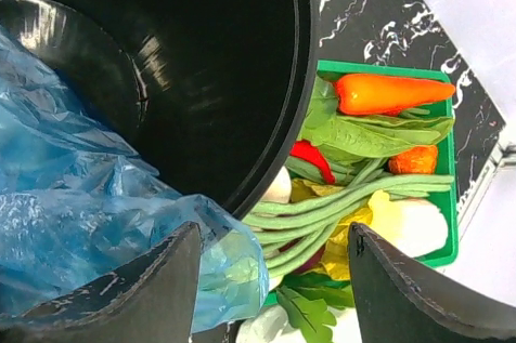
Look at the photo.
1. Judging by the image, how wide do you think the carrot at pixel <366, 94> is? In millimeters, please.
42 mm
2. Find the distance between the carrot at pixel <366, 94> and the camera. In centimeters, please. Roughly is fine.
46 cm
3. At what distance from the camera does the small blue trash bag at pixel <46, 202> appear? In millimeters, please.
138 mm
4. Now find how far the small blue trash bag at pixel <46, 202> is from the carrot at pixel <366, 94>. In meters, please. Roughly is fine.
0.38 m
